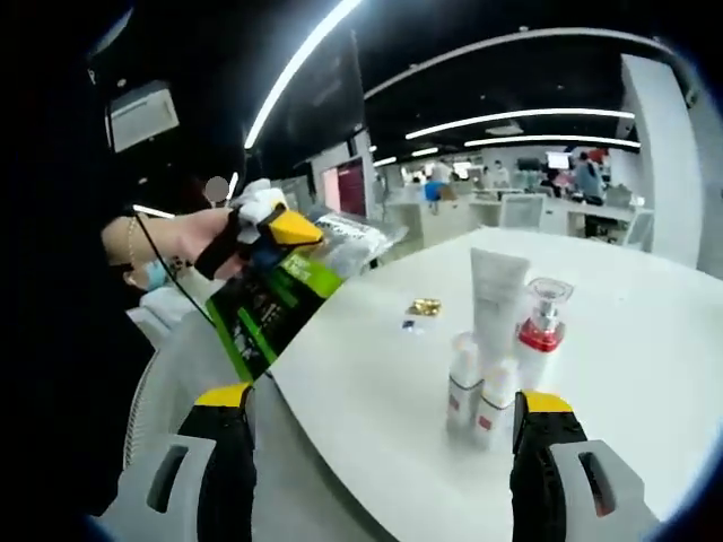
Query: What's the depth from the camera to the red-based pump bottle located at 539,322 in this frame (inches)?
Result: Approximately 6in
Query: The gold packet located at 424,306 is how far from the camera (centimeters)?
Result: Approximately 50cm
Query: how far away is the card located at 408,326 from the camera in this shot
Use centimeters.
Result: Approximately 44cm
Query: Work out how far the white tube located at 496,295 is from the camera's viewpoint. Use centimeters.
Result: Approximately 18cm
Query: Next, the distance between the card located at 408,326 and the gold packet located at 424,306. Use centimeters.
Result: Approximately 8cm
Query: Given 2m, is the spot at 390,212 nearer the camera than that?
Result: No
